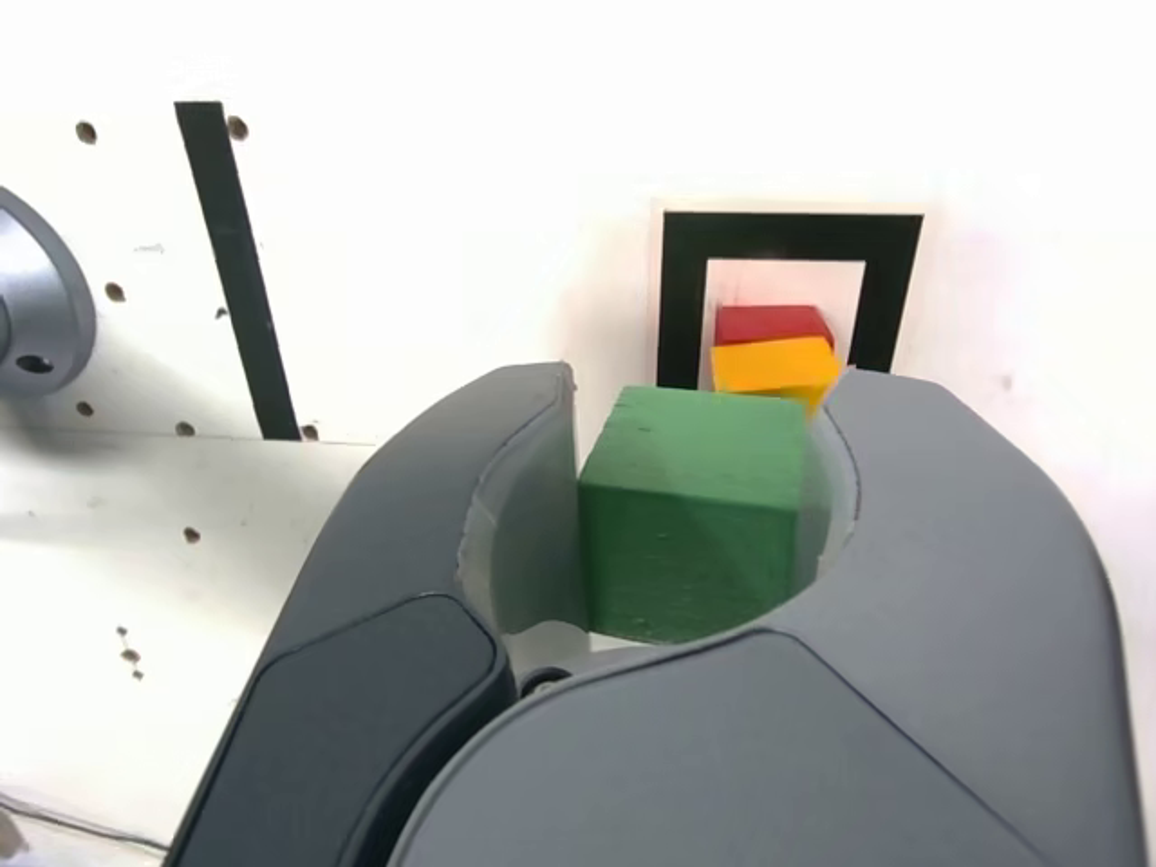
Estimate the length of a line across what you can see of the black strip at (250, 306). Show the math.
True span ≈ 14.8 cm
Endpoints: (197, 103), (285, 439)
Span in the image = √((285 − 197)² + (439 − 103)²) = 347 px
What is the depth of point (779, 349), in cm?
24.6
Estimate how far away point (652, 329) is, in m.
0.297
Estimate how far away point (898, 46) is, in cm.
23.9
